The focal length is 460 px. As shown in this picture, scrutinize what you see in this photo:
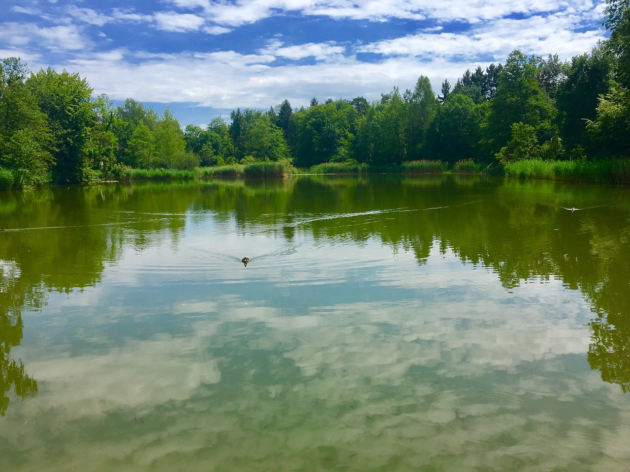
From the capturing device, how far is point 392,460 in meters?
3.15

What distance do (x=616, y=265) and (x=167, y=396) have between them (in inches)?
297

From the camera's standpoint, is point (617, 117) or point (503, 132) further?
point (503, 132)

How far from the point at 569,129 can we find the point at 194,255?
110ft

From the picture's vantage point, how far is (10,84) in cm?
3628

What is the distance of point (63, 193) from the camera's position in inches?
1213

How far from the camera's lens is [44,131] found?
36750mm

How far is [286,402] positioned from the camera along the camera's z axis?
151 inches

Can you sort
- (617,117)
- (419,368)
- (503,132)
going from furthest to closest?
(503,132)
(617,117)
(419,368)

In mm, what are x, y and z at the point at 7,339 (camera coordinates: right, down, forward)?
(-3648, 1222, 5473)

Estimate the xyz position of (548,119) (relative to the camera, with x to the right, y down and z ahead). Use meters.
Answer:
(23.57, -11.82, 46.72)

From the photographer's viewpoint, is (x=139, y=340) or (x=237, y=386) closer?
(x=237, y=386)

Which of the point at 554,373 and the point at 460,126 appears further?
the point at 460,126

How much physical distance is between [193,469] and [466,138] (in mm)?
63122

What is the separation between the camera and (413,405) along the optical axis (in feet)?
12.4

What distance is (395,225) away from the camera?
13.5 m

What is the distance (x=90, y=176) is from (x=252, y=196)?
89.2 feet

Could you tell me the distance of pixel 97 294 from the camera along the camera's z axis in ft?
23.5

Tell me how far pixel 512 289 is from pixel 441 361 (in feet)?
9.56

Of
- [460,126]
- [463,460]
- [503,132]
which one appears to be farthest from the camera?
[460,126]

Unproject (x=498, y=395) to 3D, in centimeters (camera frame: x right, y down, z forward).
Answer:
(155, 135, 391)

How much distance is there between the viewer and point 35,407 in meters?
3.96

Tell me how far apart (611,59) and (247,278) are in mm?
34794
